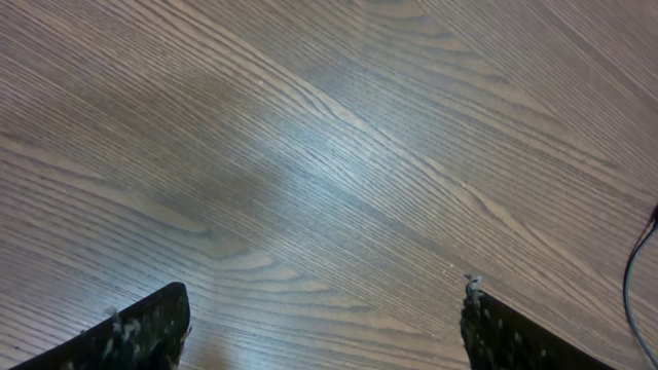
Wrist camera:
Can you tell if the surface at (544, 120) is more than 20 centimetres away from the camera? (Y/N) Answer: Y.
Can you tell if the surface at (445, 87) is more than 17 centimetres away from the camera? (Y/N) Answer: Y.
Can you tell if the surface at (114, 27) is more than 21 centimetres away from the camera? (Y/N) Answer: Y.
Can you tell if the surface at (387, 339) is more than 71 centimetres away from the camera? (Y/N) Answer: N.
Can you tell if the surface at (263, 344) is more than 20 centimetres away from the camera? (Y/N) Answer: Y.
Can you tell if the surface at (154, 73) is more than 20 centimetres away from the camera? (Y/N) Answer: Y.
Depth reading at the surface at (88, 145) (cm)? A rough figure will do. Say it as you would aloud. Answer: Twenty-seven centimetres.
